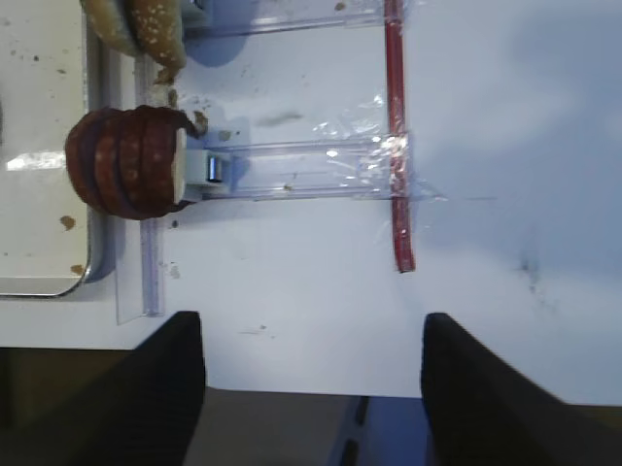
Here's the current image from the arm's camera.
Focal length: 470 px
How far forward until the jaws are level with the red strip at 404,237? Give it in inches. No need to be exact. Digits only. 6
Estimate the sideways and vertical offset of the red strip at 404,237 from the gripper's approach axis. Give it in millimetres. 56 to the right, 42 down
